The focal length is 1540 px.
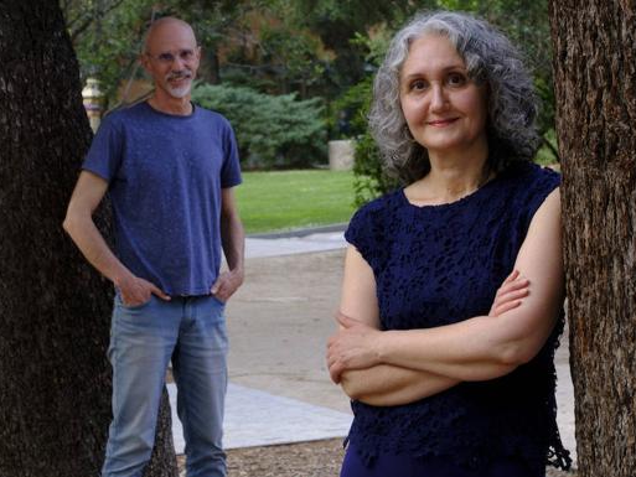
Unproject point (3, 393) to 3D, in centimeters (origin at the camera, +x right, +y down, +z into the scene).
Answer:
(-115, 56, 562)

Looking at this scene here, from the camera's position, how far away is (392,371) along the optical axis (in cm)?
309

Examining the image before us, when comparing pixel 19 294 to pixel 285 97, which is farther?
pixel 285 97

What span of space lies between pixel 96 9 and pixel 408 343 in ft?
30.8

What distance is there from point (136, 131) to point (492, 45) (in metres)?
2.17

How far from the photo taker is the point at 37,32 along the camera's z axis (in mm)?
5697

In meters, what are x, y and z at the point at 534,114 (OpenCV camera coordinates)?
(0.47, -0.27, 3.31)

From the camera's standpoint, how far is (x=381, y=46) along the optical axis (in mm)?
18633

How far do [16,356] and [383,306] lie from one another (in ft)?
8.99

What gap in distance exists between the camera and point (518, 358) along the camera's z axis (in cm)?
296

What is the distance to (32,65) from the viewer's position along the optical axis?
5.65 m

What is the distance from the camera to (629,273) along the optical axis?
281cm

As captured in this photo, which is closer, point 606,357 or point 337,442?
point 606,357

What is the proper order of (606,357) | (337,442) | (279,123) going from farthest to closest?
(279,123) > (337,442) > (606,357)

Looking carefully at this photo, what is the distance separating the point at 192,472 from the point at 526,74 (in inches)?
99.0

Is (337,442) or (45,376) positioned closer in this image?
(45,376)

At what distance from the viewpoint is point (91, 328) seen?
576cm

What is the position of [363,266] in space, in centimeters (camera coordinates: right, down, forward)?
(10, 6, 329)

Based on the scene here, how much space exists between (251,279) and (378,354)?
1374 centimetres

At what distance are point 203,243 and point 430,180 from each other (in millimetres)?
1984

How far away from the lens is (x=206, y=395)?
522 cm

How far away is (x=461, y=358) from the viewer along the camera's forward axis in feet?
9.78

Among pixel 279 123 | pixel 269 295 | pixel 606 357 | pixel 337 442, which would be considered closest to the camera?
pixel 606 357
